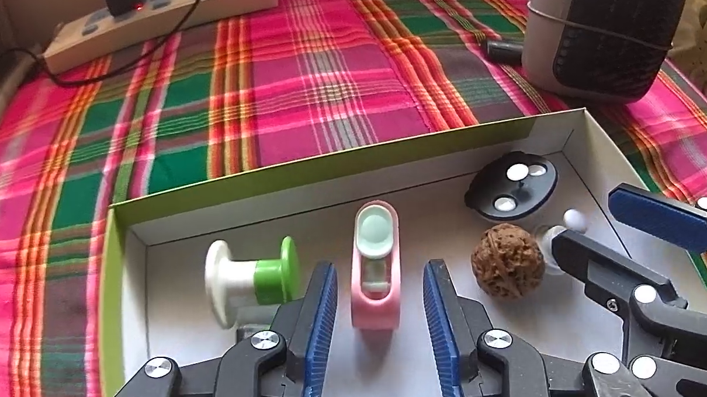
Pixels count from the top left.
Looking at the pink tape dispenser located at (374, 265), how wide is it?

0.017 m

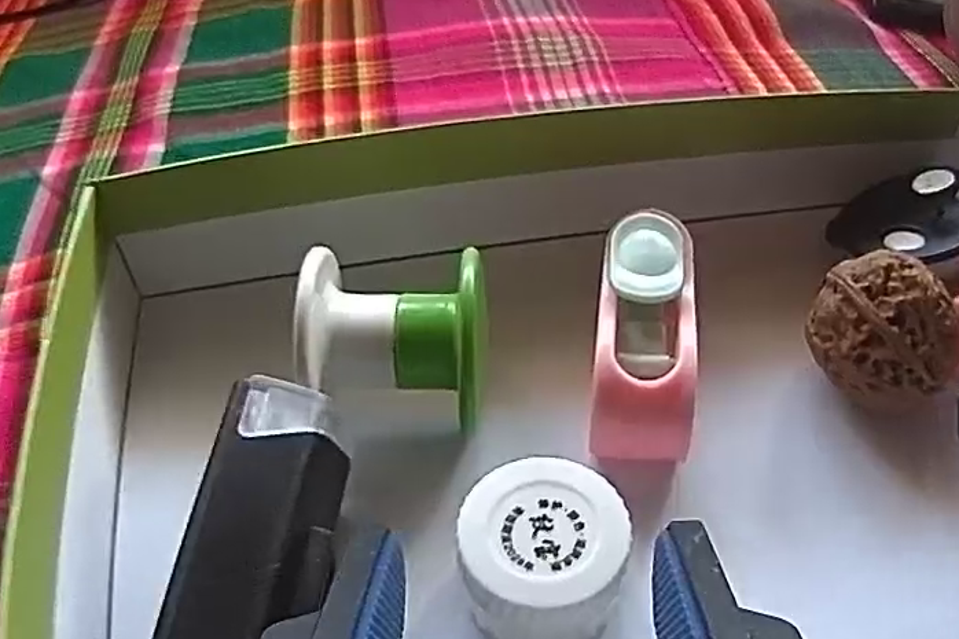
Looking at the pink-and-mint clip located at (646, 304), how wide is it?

0.018 m

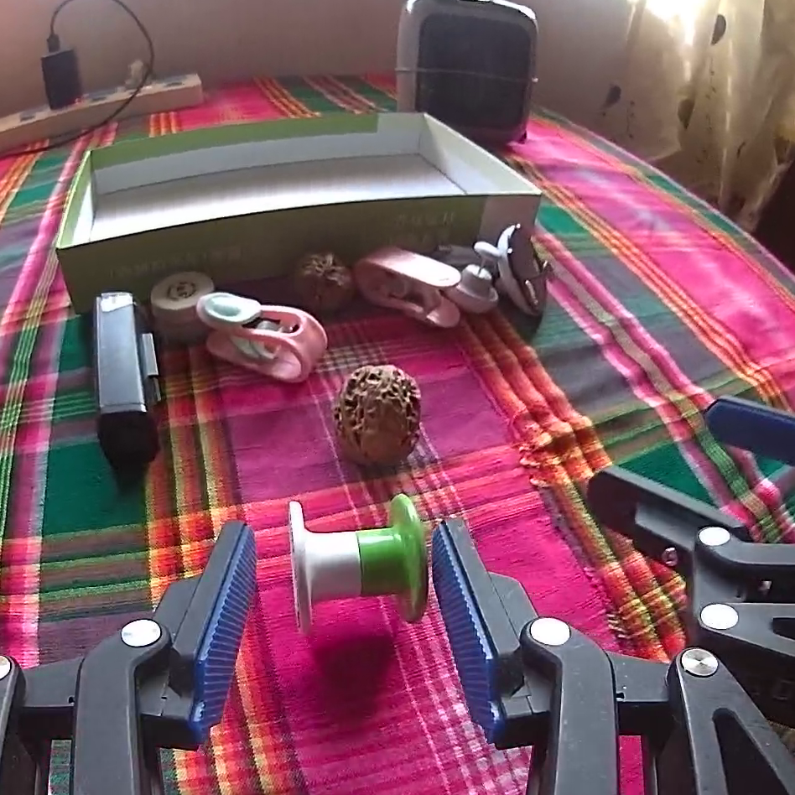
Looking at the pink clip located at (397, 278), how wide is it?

0.025 m

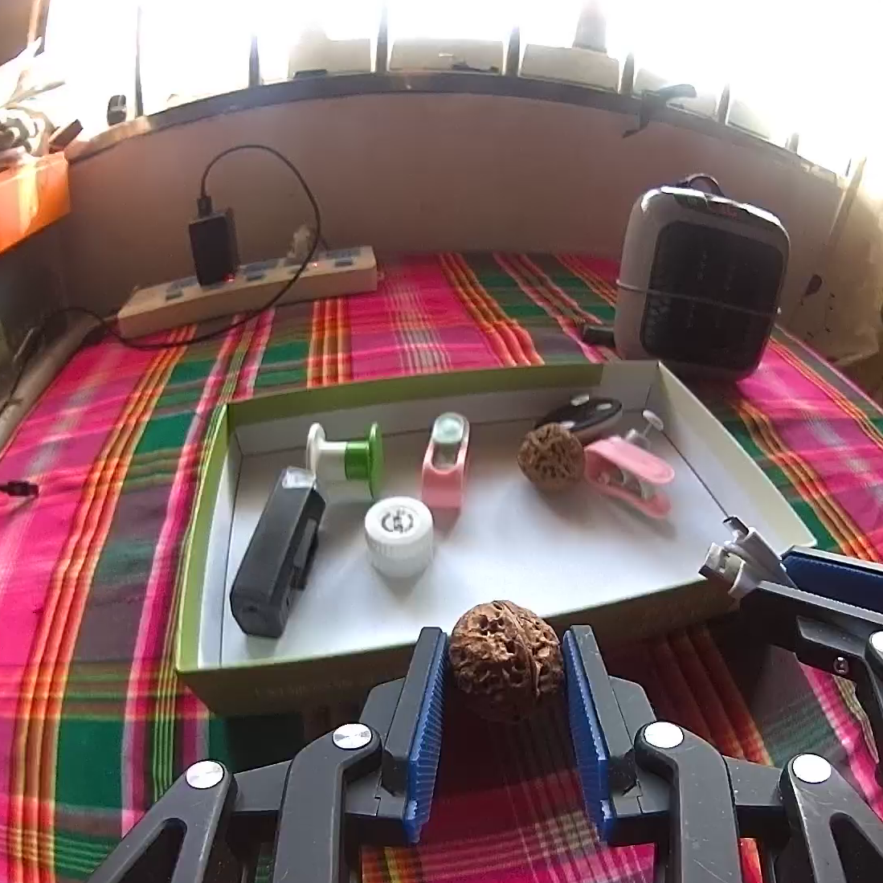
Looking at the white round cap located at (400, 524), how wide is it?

0.026 m

